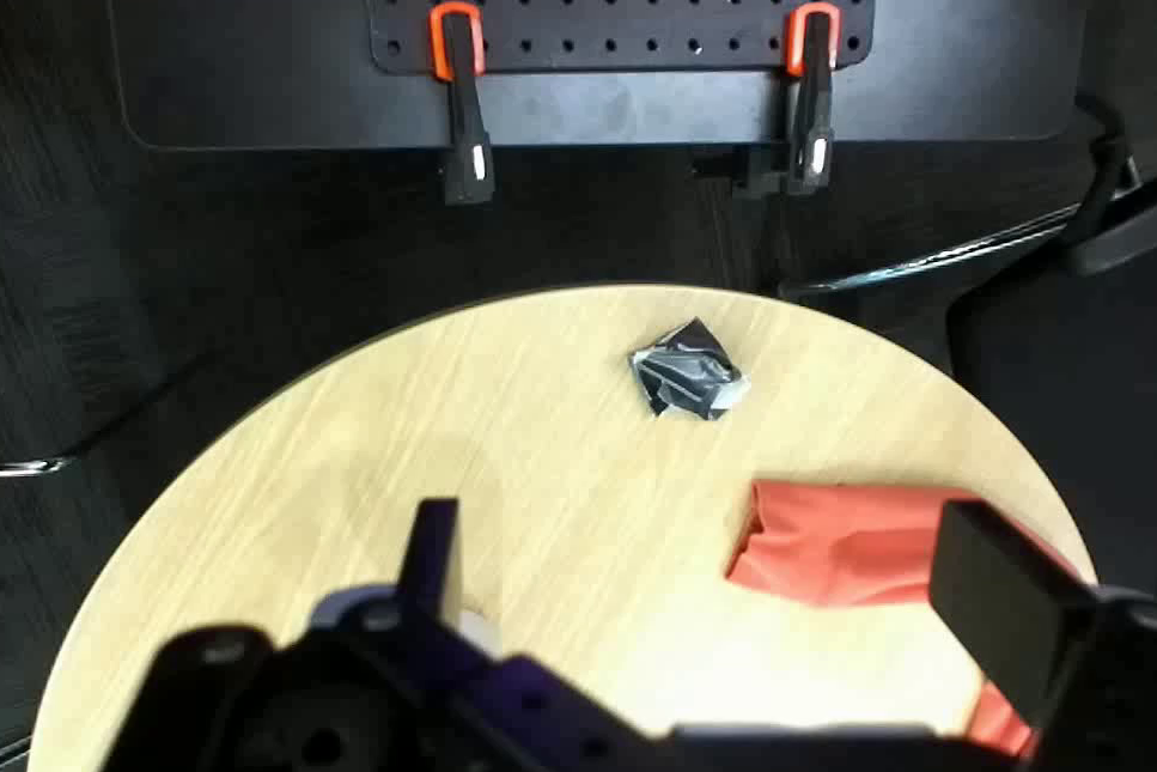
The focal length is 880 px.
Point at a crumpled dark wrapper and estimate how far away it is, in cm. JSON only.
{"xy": [689, 375], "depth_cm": 61.4}
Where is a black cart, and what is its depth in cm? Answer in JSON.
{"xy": [271, 90], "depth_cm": 54.3}
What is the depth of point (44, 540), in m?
1.321
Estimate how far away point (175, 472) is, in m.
1.327
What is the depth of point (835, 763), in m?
0.092
